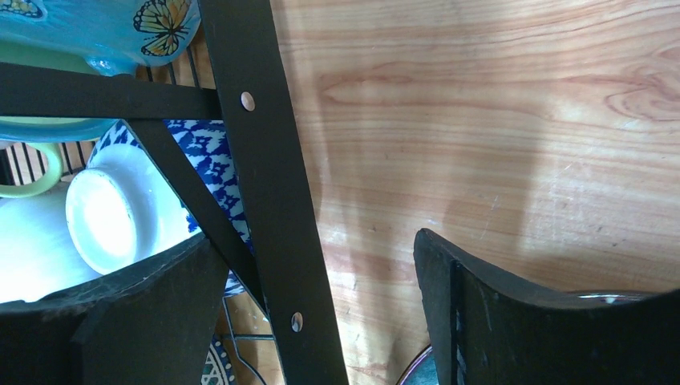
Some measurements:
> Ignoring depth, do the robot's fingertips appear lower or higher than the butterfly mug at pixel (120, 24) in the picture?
lower
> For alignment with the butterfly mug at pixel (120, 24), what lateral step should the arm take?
10.3 cm left
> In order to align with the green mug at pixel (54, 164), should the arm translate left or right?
left
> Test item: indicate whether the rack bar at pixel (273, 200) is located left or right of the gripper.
left
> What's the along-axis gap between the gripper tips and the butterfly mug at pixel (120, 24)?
9.1 cm
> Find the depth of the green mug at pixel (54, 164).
23.3 cm
